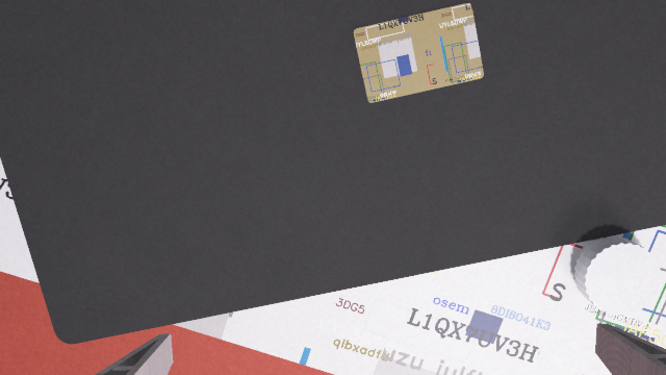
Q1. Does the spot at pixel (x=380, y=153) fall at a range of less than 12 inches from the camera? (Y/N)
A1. N

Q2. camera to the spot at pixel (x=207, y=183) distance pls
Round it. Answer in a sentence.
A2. The camera is separated from the spot at pixel (x=207, y=183) by 17 inches.

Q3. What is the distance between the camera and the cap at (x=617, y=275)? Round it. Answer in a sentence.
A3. The distance between the camera and the cap at (x=617, y=275) comes out to 17 inches.

